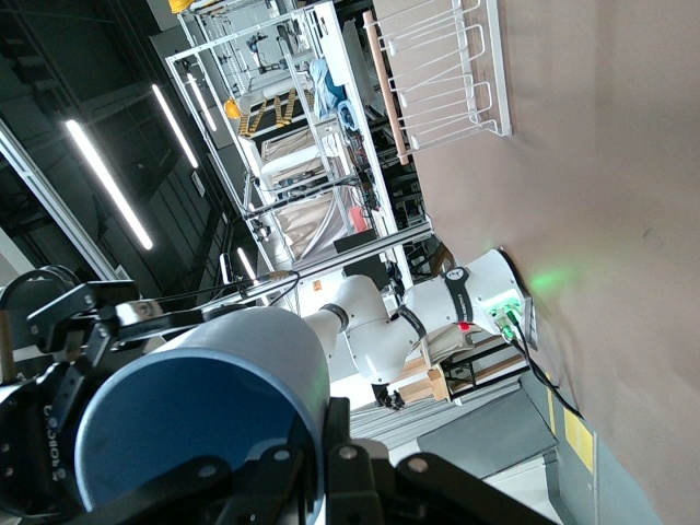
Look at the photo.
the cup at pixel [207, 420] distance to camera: 7.4 inches
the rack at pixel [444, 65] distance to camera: 34.4 inches
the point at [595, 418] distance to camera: 32.0 inches
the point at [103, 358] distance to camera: 9.3 inches
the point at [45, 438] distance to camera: 9.2 inches
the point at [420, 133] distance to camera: 43.3 inches
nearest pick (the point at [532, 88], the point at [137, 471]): the point at [137, 471]
